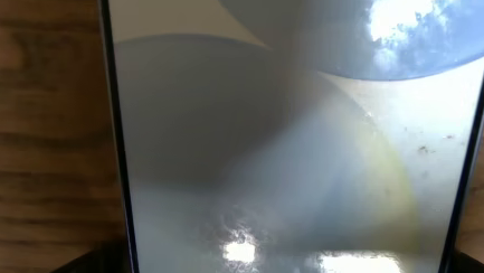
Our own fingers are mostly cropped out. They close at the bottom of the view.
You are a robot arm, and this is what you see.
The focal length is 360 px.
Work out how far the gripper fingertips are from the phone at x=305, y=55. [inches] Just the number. 2.2
